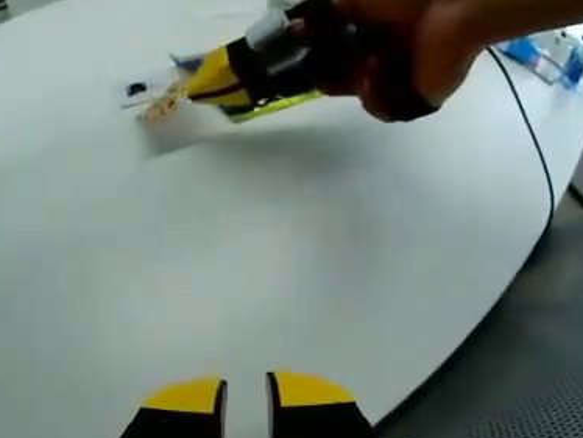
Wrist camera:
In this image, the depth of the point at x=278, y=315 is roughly 18.0 cm.
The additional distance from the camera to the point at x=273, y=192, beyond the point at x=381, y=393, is 7.9 cm.
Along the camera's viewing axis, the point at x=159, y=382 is 14.5 cm out.
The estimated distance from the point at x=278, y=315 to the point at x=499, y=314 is 16.2 cm.
